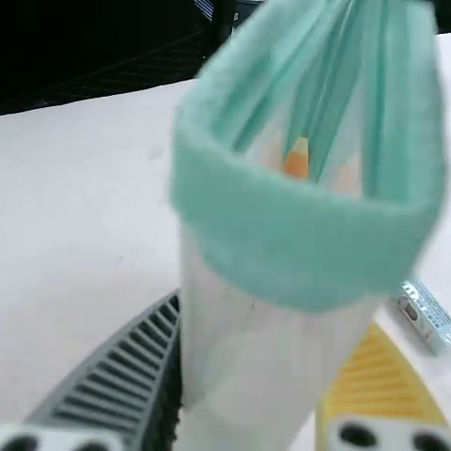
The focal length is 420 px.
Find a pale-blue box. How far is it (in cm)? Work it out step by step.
Location: (427, 317)
Opposite edges: (414, 327), (440, 306)
Size in pixels = √((440 − 414)² + (327 − 306)²) = 33 px
Actual size ≈ 2.0 cm
Depth = focal length × actual size ÷ size in pixels = 420 × 2.0 ÷ 33 = 25.5 cm
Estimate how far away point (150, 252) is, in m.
0.293
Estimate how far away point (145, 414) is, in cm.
8.3
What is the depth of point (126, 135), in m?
0.382
